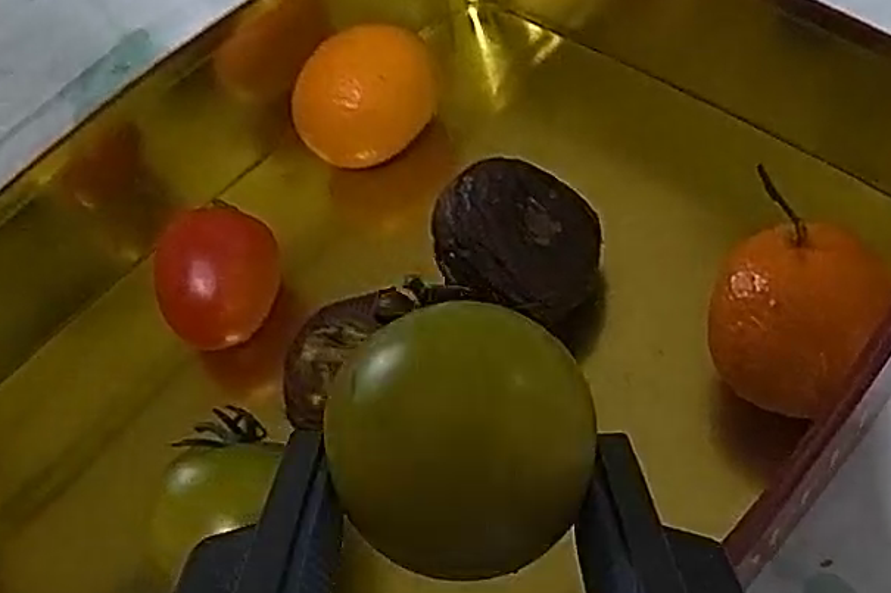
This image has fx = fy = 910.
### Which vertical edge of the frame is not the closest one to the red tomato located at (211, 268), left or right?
Right

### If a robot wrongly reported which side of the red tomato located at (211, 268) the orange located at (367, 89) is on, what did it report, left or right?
Left

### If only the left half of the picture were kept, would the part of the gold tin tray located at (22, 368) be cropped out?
No

